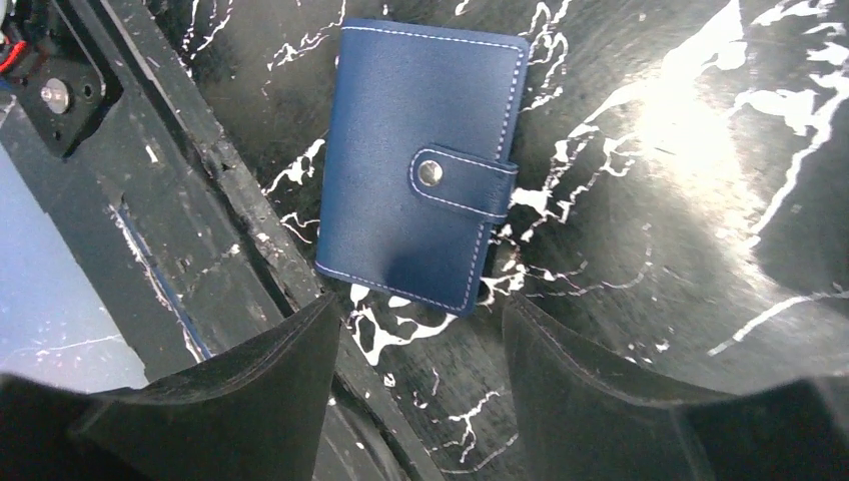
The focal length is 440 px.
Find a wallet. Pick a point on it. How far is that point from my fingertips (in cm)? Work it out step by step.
Where the fingertips would meet: pixel (402, 296), depth ≈ 14.9 cm
Wallet: pixel (419, 170), depth ≈ 16.6 cm
Forward = object depth − fingertip depth = 16.6 − 14.9 = 1.7 cm
Right of the fingertips ≈ 0.6 cm
Down from the fingertips ≈ -4.6 cm
Straight-line distance = √(forward² + right² + down²) = √(1.7² + 0.6² + (-4.6)²) = 4.9 cm
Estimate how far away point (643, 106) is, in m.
0.151
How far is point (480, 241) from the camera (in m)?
0.164
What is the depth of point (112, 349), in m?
0.284
